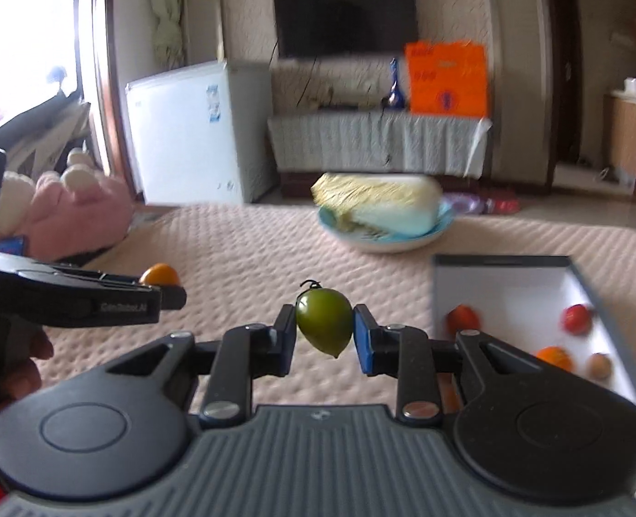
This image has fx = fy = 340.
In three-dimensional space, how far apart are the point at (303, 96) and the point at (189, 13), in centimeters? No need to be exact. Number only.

120

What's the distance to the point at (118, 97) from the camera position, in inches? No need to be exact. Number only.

74

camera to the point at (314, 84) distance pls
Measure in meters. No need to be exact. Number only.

2.04

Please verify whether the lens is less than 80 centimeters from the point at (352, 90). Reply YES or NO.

NO

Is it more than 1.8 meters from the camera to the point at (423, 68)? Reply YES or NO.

NO

